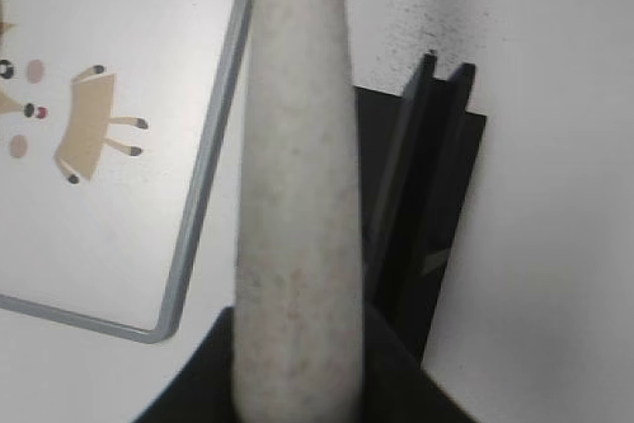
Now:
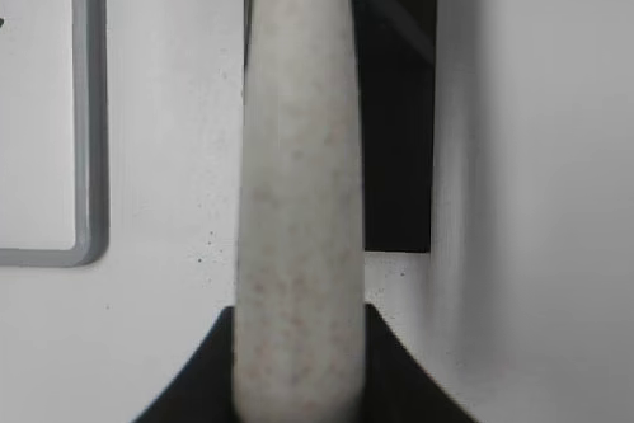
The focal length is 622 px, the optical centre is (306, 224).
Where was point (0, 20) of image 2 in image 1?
[139, 150]
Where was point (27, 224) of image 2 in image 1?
[123, 303]
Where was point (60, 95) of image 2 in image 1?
[172, 216]
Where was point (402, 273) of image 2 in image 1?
hidden
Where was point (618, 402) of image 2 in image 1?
out of view
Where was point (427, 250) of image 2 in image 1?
hidden
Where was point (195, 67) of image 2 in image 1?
hidden
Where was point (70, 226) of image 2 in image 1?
[156, 313]
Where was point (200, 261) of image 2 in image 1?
hidden
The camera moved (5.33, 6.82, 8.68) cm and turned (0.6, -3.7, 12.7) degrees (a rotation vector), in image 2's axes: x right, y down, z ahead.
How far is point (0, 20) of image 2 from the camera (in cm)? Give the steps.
Match in image 1: (139, 150)
Lens distortion: small
Without the rotation = (139, 150) rotated by (-0.6, 3.7, -12.7) degrees = (170, 191)
Parallax in y = 191 - 20 = 171 px
Pixels from centre = 191 - 224 = -33 px
Depth = (focal length * move down - pixels from centre * move ahead) / parallax = (622 * 6.82 - (-33) * 8.68) / 171 = (4242.04 - (-286.44)) / 171 = 4528.48 / 171 = 26.5 cm
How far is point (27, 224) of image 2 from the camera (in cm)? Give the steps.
Match in image 1: (123, 303)
Lens distortion: small
Without the rotation = (123, 303) rotated by (-0.6, 3.7, -12.7) degrees = (187, 342)
Parallax in x = 187 - 27 = 160 px
Pixels from centre = 187 - 306 = -119 px
Depth = (focal length * move right - pixels from centre * move ahead) / parallax = (622 * 5.33 - (-119) * 8.68) / 160 = (3315.26 - (-1032.92)) / 160 = 4348.18 / 160 = 27.2 cm
